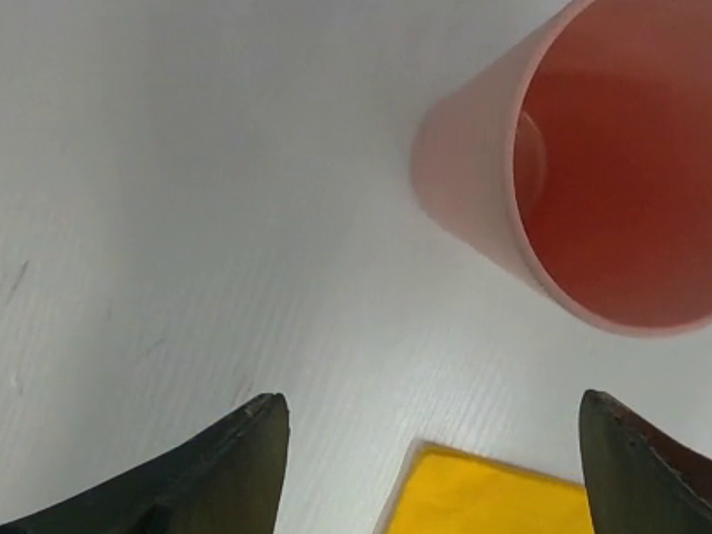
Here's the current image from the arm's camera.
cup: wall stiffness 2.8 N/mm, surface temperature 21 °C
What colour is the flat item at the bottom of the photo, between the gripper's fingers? Yellow.
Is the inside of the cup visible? Yes, it is.
How far should you strafe to line up with the cup near <644, 148>? A rough figure will do. right 7 cm
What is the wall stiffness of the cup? The cup's wall stiffness is 2.8 N/mm.
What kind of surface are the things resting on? They are on a pale grey-white surface with a few dark scuff marks.
